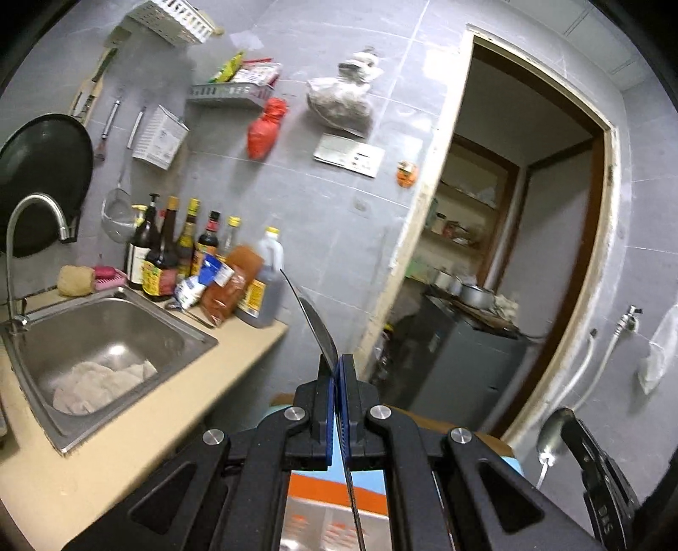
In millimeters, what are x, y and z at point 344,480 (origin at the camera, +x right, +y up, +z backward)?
(12, -249, -288)

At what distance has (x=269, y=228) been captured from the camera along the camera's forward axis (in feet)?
2.08

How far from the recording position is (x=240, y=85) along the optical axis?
50.4 centimetres

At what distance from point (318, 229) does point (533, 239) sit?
1448 millimetres

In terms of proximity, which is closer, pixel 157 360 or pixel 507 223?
pixel 157 360

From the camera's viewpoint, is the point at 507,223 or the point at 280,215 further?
the point at 507,223

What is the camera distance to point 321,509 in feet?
0.50

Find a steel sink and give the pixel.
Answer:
(98, 335)

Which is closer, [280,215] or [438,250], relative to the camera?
[280,215]

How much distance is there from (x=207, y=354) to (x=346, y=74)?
2.479 feet

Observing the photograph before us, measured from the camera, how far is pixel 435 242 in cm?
191.9

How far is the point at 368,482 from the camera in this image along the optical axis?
294mm

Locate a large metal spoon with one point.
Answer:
(319,328)

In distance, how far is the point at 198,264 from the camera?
2.200 ft

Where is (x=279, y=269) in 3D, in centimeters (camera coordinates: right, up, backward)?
(-13.9, 6.4, -64.3)

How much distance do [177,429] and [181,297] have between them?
401 mm

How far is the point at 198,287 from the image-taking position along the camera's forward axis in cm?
60.3

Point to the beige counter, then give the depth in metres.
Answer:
(140,428), 0.242 metres

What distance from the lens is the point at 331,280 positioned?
27.70 inches

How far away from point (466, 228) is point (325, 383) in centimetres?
210.8
